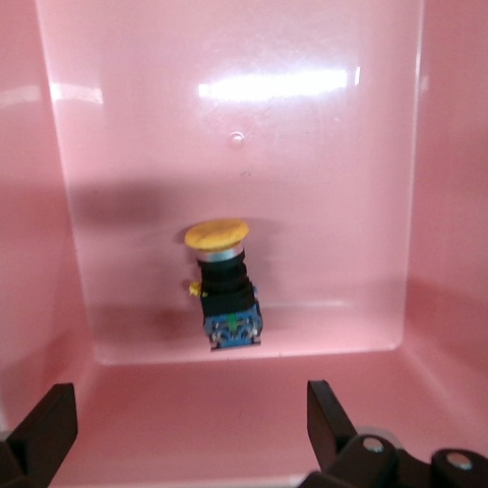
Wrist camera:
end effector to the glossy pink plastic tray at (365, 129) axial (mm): 87
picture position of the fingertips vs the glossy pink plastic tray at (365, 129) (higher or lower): lower
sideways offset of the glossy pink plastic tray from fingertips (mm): 101 right
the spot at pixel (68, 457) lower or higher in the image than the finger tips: lower
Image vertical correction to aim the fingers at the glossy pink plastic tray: up
